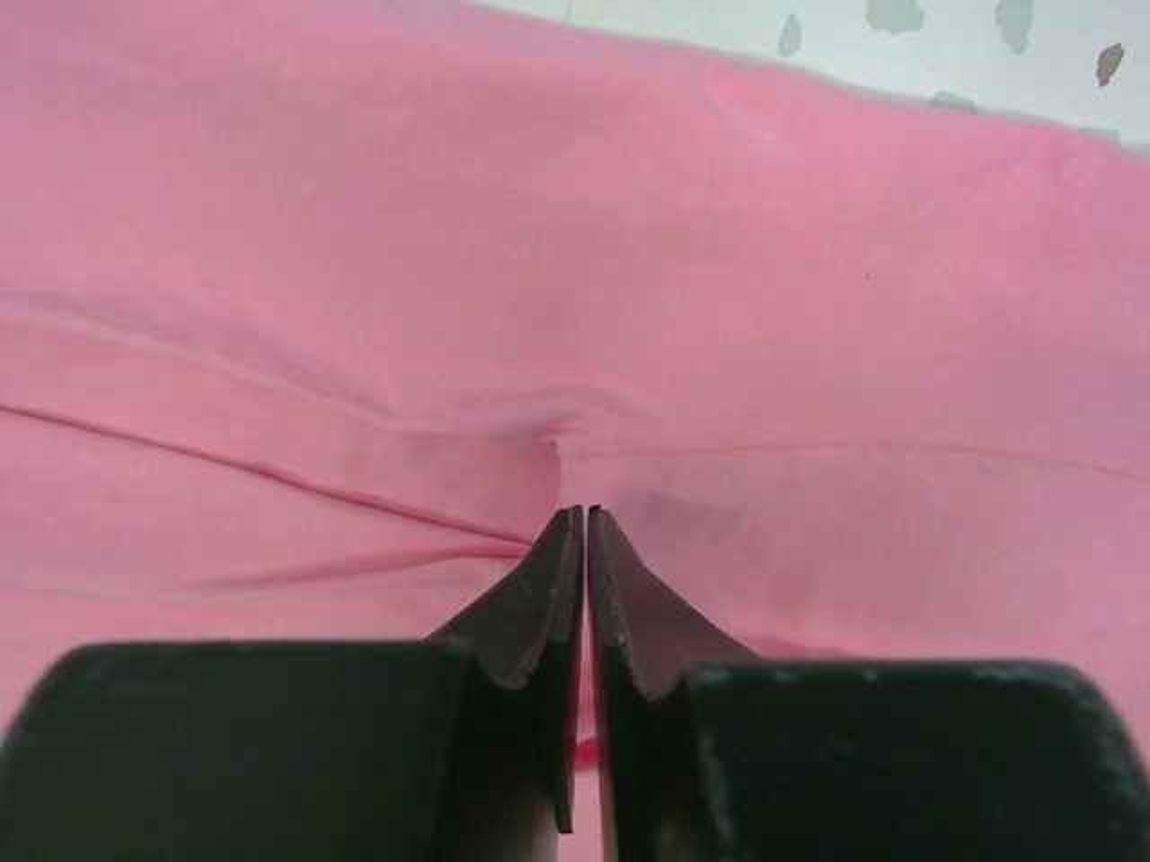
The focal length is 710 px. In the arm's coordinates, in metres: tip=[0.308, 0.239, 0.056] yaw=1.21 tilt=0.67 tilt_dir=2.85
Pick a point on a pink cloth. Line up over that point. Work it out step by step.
Pink cloth: at (372, 282)
Where the gripper would land: (592, 482)
Error right in the image ≈ -0.057 m
Error up in the image ≈ 0.051 m
Image right, in the arm's axes = (cos(yaw), sin(yaw)) = (cos(1.21), sin(1.21)) = (0.353, 0.936)
Image up, in the arm's axes = (-sin(yaw), cos(yaw)) = (-0.936, 0.353)
Move = error right · image right + error up · image up = -0.057 · (0.353, 0.936) + 0.051 · (-0.936, 0.353) = (-0.068, -0.035) m
Target = tip + move = (0.308, 0.239) + (-0.068, -0.035) = (0.240, 0.204) m
Distance to move = √((-0.068)² + (-0.035)²) = 0.076 m
Lined up to begin with (within 0.02 m)? 0.076 ≥ 0.02, so no
